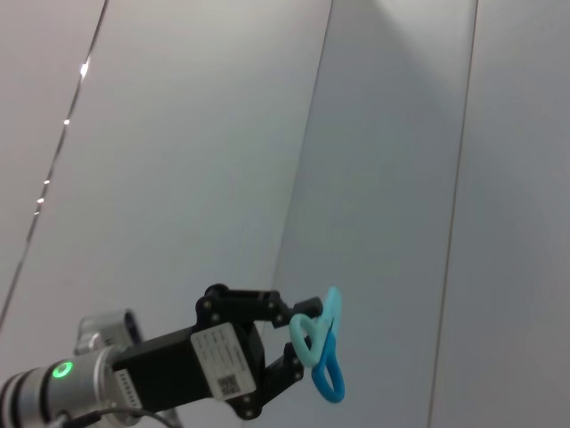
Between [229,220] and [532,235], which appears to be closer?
[532,235]

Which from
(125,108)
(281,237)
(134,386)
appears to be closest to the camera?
(134,386)

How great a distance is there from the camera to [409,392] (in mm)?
638

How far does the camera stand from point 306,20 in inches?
41.89

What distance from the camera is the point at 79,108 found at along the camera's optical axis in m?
0.817

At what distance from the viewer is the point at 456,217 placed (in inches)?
26.13

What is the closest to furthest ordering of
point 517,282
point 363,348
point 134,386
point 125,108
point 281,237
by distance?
point 134,386 → point 517,282 → point 363,348 → point 125,108 → point 281,237

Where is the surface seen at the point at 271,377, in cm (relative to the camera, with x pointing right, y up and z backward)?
(-1.4, -11.5, -38.4)

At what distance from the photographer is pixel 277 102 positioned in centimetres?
100.9

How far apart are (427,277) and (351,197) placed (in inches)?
8.90

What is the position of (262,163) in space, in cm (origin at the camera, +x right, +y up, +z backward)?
(-5.2, 9.4, -97.9)

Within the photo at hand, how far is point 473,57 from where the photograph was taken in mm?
717

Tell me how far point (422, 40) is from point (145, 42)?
439 mm

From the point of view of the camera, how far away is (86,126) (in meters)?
0.819

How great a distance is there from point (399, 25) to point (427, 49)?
0.107 metres

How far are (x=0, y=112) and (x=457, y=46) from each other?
0.638m

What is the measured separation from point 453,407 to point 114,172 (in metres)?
0.580

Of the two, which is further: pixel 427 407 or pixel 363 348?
pixel 363 348

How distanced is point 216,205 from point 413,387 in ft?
1.474

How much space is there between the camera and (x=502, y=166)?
628 millimetres

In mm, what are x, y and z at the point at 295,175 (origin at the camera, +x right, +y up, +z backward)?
(8, 76, -1018)

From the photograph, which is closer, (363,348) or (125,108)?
(363,348)

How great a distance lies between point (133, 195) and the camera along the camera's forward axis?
84.5 centimetres
